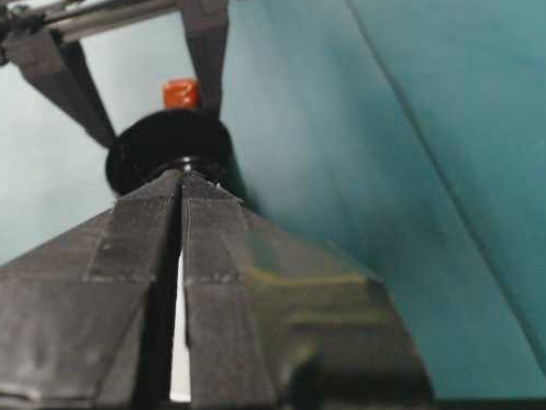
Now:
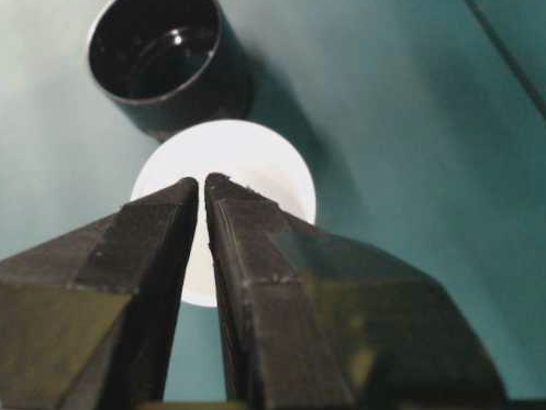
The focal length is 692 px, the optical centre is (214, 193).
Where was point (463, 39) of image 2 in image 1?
[439, 204]
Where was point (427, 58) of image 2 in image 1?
[407, 217]
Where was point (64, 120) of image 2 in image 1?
[66, 224]
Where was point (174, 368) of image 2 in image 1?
out of view
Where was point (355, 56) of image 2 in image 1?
[342, 206]
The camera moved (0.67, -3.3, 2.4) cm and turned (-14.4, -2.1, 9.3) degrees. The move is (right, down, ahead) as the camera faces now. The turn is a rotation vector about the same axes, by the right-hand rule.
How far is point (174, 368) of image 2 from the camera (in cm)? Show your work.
Same point in image 1: out of view, so can't triangulate
Estimated depth ≈ 33.6 cm
